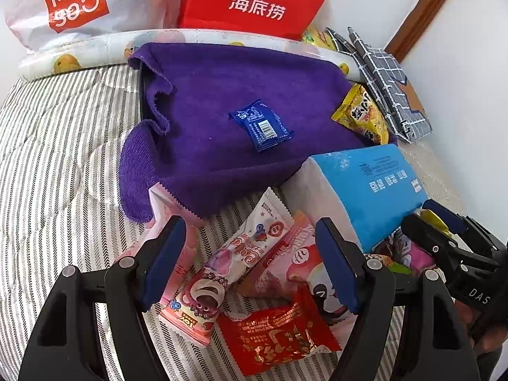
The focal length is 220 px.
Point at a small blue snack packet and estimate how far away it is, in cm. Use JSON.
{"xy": [264, 128], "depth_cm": 22.0}
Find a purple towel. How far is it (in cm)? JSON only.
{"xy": [190, 148], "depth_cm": 19.4}
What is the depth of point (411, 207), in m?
0.167
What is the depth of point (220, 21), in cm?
29.6
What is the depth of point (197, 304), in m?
0.111
